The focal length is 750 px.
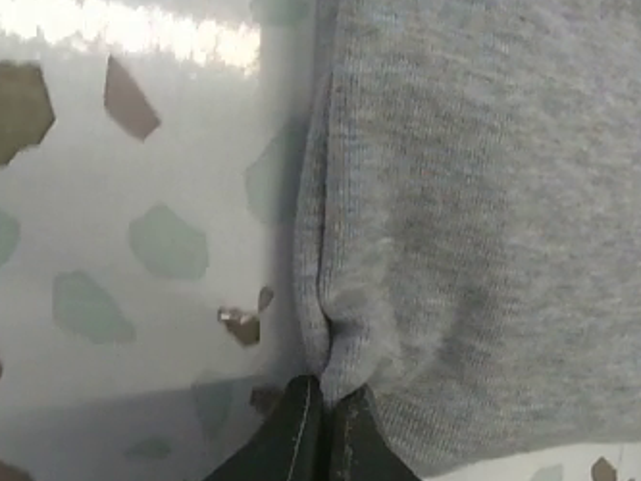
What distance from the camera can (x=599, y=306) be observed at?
6.80 inches

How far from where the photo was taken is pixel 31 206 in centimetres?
12.2

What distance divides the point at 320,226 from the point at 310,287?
0.012 meters

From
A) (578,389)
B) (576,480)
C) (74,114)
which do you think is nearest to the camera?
(74,114)

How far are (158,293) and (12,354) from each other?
2.5cm

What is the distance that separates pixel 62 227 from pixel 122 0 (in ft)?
0.124

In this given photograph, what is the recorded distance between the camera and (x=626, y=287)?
0.583ft

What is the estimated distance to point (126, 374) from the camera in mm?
133

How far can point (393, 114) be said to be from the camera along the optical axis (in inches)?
5.65

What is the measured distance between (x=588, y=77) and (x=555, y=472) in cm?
10.2

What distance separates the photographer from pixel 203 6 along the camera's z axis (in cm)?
13.0

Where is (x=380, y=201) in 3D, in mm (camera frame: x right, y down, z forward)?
(12, -7, 145)

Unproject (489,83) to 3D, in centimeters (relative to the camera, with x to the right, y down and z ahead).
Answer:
(3.4, -3.2, 15.1)

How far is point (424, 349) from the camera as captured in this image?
0.154 metres

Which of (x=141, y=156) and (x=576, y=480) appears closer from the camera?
(x=141, y=156)

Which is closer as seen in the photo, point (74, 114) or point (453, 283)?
point (74, 114)

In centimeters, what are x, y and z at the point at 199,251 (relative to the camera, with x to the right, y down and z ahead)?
(-2.1, 0.2, 13.6)

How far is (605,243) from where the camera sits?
0.563 feet

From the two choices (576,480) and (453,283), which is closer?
(453,283)

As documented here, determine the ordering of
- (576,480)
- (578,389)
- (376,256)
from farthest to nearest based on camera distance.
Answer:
(576,480), (578,389), (376,256)

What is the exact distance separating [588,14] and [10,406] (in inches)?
5.46

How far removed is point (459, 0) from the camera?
14.6cm
